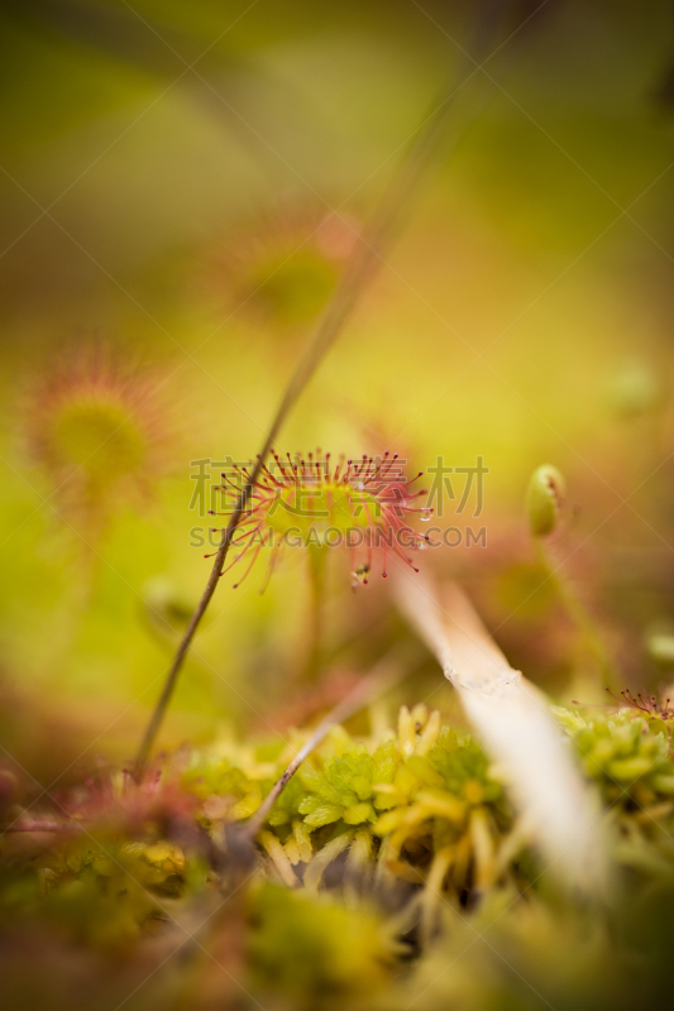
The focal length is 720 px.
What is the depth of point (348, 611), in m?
0.073
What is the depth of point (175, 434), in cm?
7.0
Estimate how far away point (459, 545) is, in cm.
7.4
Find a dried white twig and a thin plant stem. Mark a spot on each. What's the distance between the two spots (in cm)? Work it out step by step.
Dried white twig: at (512, 731), depth ≈ 4.2 cm
Thin plant stem: at (578, 614), depth ≈ 5.7 cm
Gap in the image plane ≈ 1.0 cm
Depth gap = 5.7 - 4.2 = 1.5 cm
Distance = √(gap in the image plane² + depth gap²) = √(1.0² + 1.5²) = 1.8 cm
